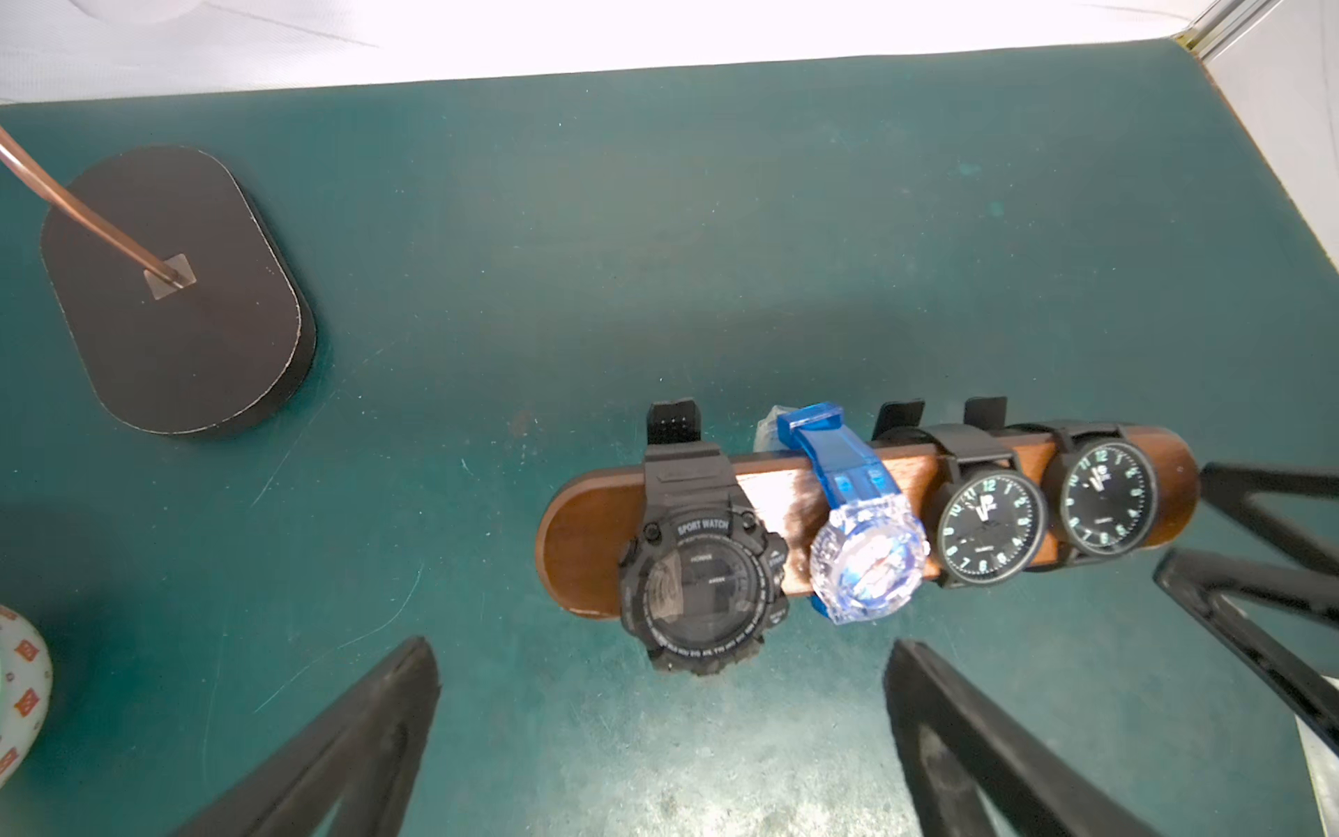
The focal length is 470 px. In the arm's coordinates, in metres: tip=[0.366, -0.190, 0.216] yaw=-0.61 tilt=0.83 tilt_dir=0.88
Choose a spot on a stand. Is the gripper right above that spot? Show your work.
Stand: at (586, 533)
Going straight down, the gripper lands at: (649, 646)
Error right in the picture ≈ -0.020 m
Error up in the picture ≈ 0.030 m
Picture right, in the arm's axes = (cos(yaw), sin(yaw)) = (cos(-0.61), sin(-0.61)) = (0.820, -0.573)
Picture up, in the arm's axes = (-sin(yaw), cos(yaw)) = (0.573, 0.820)
Move = error right * picture right + error up * picture up = -0.020 * (0.820, -0.573) + 0.030 * (0.573, 0.820) = (0.001, 0.036) m
Goal = tip + move = (0.366, -0.190) + (0.001, 0.036) = (0.367, -0.154) m
Length of the move = sqrt(0.001^2 + 0.036^2) = 0.036 m
Lined up (within 0.02 m)? 0.036 >= 0.02, so no
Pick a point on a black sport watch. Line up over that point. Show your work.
Black sport watch: at (704, 579)
Going straight down, the gripper lands at: (649, 646)
Error right in the picture ≈ 0.015 m
Error up in the picture ≈ 0.017 m
Picture right, in the arm's axes = (cos(yaw), sin(yaw)) = (cos(-0.61), sin(-0.61)) = (0.820, -0.573)
Picture up, in the arm's axes = (-sin(yaw), cos(yaw)) = (0.573, 0.820)
Move = error right * picture right + error up * picture up = 0.015 * (0.820, -0.573) + 0.017 * (0.573, 0.820) = (0.022, 0.005) m
Goal = tip + move = (0.366, -0.190) + (0.022, 0.005) = (0.388, -0.185) m
Length of the move = sqrt(0.022^2 + 0.005^2) = 0.023 m
Lined up before moving (within 0.02 m)? 0.023 >= 0.02, so no
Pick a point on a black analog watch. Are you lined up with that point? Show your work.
Black analog watch: at (990, 529)
Going straight down, the gripper lands at: (649, 646)
Error right in the picture ≈ 0.114 m
Error up in the picture ≈ 0.031 m
Picture right, in the arm's axes = (cos(yaw), sin(yaw)) = (cos(-0.61), sin(-0.61)) = (0.820, -0.573)
Picture up, in the arm's axes = (-sin(yaw), cos(yaw)) = (0.573, 0.820)
Move = error right * picture right + error up * picture up = 0.114 * (0.820, -0.573) + 0.031 * (0.573, 0.820) = (0.111, -0.040) m
Goal = tip + move = (0.366, -0.190) + (0.111, -0.040) = (0.477, -0.230) m
Length of the move = sqrt(0.111^2 + (-0.040)^2) = 0.118 m
Lined up (within 0.02 m)? 0.118 >= 0.02, so no
